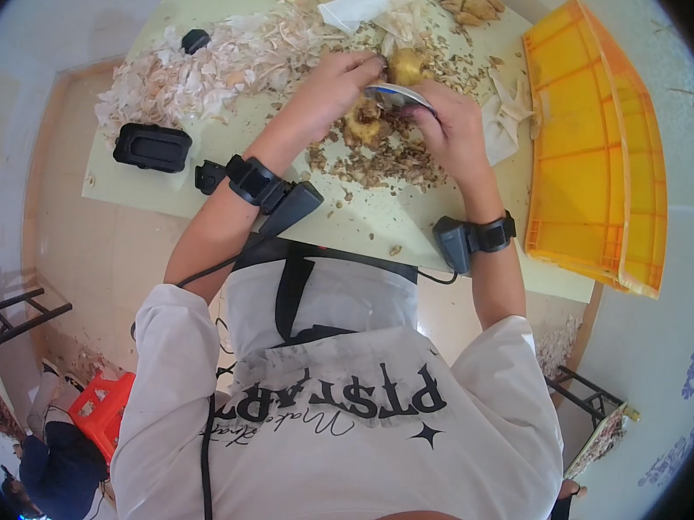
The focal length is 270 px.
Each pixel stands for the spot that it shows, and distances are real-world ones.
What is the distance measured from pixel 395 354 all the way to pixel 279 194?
0.811 ft

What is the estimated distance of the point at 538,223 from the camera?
1.078 feet

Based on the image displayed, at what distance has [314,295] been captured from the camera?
1.392 feet

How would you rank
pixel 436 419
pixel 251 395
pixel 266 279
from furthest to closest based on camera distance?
pixel 266 279 > pixel 251 395 > pixel 436 419

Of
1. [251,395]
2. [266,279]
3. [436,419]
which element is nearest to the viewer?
[436,419]

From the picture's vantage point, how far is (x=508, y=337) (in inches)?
10.63

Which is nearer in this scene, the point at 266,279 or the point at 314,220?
the point at 314,220

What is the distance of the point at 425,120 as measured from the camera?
199 mm

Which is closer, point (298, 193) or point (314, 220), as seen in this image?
point (298, 193)

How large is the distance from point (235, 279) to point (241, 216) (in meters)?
0.247

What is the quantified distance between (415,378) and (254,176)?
0.279 metres

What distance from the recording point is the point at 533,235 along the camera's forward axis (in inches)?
13.25

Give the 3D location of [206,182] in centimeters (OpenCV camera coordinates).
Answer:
(-16.3, -9.0, 27.1)

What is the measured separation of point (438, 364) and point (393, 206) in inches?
7.53

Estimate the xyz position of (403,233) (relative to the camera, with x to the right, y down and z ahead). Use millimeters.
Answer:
(69, -32, 319)

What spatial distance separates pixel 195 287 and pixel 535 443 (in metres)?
0.370

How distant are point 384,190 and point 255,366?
315mm

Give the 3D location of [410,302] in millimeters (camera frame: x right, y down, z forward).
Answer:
(114, 77, 465)

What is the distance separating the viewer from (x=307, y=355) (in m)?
0.363

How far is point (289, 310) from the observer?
399mm

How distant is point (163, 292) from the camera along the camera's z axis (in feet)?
0.763

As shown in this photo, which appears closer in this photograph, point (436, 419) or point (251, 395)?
point (436, 419)

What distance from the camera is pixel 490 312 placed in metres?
0.318
